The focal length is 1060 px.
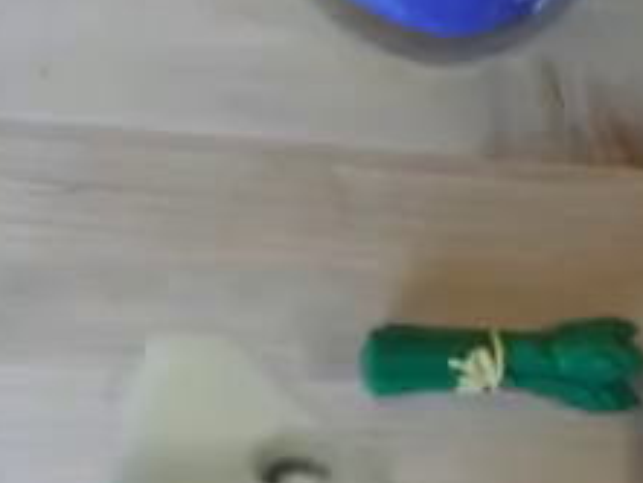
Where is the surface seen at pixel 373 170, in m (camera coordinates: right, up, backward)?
(0.021, 0.028, -0.413)

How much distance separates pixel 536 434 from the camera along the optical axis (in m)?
0.383

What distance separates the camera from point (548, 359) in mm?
370

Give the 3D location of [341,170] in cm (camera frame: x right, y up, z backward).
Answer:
(0.9, 2.8, -41.2)

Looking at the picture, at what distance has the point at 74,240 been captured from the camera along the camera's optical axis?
0.401 meters

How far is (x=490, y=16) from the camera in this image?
384mm

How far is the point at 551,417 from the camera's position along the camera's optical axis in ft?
1.264

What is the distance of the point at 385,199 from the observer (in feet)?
1.343

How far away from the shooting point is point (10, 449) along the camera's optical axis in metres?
0.377

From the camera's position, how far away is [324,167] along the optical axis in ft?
1.353

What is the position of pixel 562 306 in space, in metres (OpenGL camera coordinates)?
(0.092, -0.025, -0.398)

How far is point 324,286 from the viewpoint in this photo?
1.306 feet
